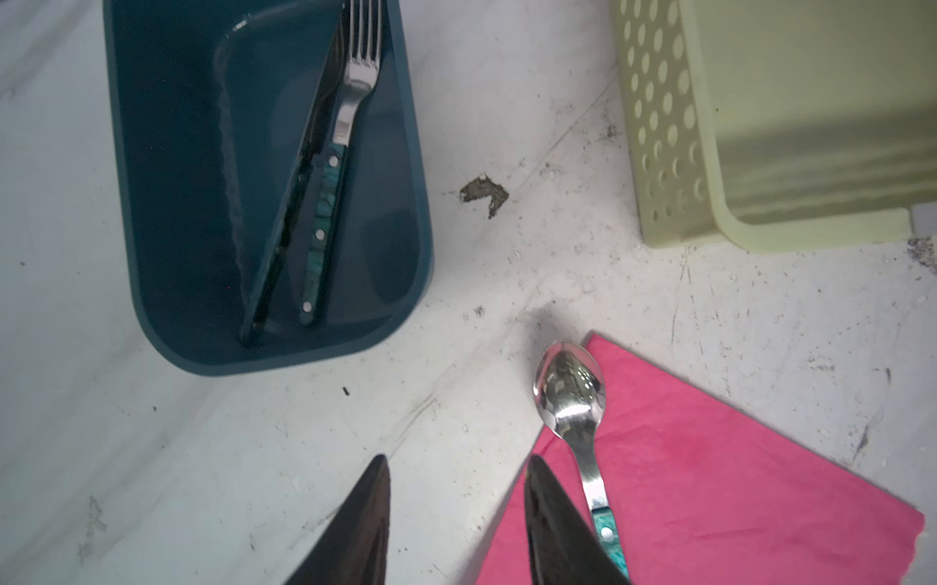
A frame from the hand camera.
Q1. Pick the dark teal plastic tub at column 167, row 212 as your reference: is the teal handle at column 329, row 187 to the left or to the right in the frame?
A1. Right.

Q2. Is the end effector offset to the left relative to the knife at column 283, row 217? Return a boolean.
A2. False

